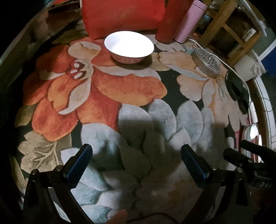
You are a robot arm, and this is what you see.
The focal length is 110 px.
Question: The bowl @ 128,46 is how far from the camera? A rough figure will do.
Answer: Around 9 inches.

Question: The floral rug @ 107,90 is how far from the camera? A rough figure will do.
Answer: Around 8 inches.

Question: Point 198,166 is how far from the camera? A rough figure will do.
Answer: Around 3 inches.

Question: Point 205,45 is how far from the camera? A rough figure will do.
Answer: Around 14 inches.

